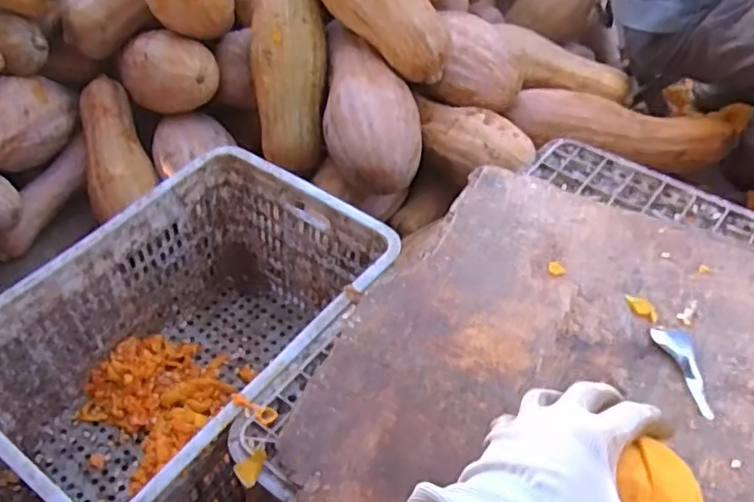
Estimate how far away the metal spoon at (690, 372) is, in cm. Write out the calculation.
Edges: (653, 326), (713, 419)
Physical span across the line of sight: about 11.7 cm
Span in pixels = sqrt((713 - 653)^2 + (419 - 326)^2) = 111 px
Focal length: about 620 px
Distance from the camera = focal length * physical span / span in pixels = 620 * 11.7 / 111 = 65.4 cm
